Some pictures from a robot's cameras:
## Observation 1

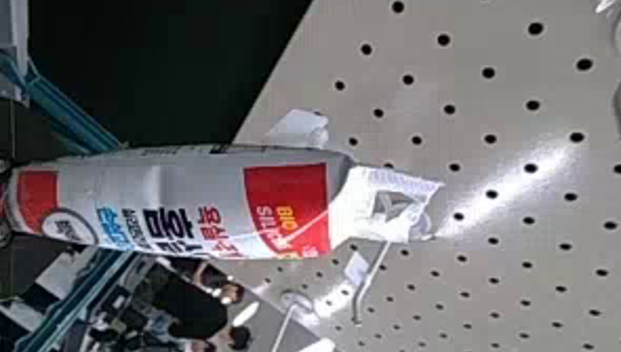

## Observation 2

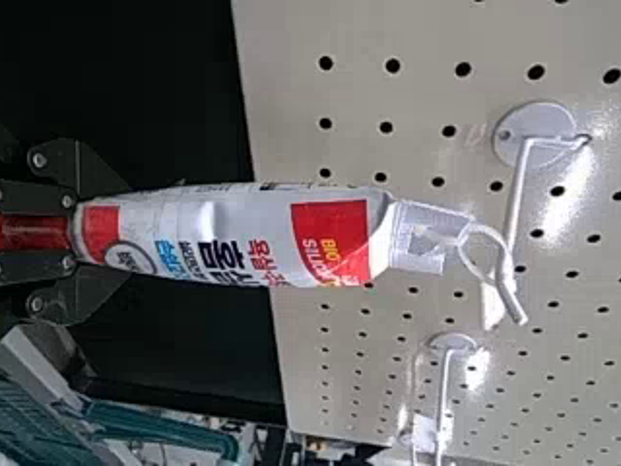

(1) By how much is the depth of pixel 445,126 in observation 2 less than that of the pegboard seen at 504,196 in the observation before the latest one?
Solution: 0.096 meters
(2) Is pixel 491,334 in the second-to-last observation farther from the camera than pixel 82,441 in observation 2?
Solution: yep
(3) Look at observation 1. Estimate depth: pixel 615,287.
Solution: 0.307 meters
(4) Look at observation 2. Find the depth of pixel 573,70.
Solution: 0.169 meters
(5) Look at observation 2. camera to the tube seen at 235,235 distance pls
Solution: 0.112 meters
